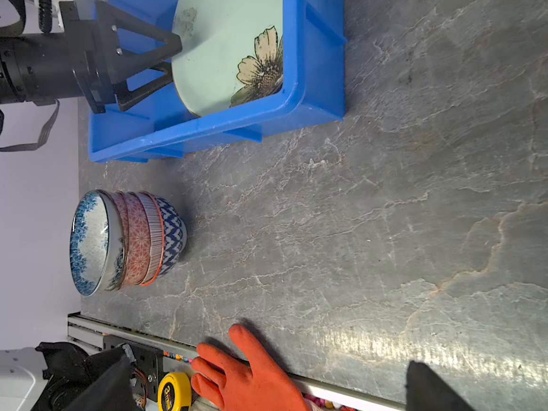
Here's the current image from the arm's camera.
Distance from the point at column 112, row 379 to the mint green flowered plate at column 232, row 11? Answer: about 35.7 centimetres
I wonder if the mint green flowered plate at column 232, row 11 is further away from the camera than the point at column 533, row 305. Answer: yes
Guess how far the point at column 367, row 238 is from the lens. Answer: about 27.5 centimetres
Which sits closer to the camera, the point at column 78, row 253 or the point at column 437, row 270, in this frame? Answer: the point at column 437, row 270
